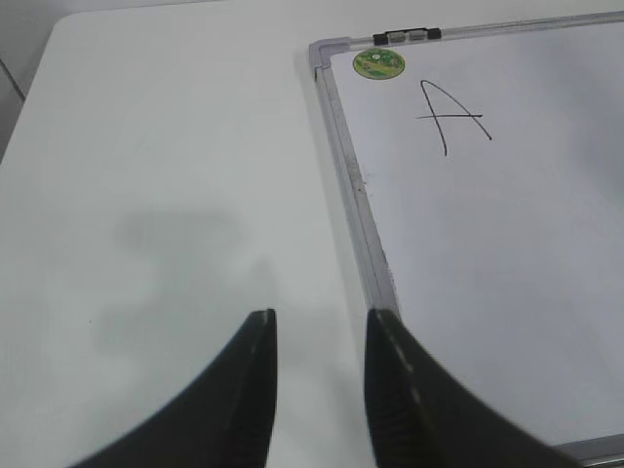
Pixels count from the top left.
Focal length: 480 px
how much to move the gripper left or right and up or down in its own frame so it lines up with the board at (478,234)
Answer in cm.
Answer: 13.7 cm to the right and 8.4 cm down
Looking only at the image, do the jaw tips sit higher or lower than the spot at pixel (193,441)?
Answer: Higher
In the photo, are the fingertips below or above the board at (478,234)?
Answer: Below
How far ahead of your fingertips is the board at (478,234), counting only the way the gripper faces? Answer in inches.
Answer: Approx. 11.0 in
